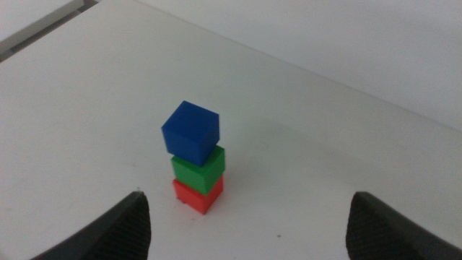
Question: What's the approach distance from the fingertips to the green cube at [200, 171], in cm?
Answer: Ignoring sideways offset, the green cube at [200, 171] is ahead of the fingertips along the tool axis by 25.2 centimeters.

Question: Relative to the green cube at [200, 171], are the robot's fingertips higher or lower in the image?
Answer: In the image, the robot's fingertips appear lower than the green cube at [200, 171].

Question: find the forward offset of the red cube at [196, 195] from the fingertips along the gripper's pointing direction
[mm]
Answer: Along where the gripper points, the separation between its tips and the red cube at [196, 195] is 274 millimeters.

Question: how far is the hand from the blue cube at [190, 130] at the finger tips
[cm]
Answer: Measured at the fingertips, my distance to the blue cube at [190, 130] is 25.7 centimeters.

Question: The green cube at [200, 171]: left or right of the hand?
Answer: To grasp the green cube at [200, 171], the jaws have to slide left.

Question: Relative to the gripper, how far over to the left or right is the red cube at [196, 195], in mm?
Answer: The horizontal offset in the image from the tool tip to the red cube at [196, 195] is 51 millimeters left.

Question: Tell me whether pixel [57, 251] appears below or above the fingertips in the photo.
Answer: In the photo, pixel [57, 251] is below the fingertips.

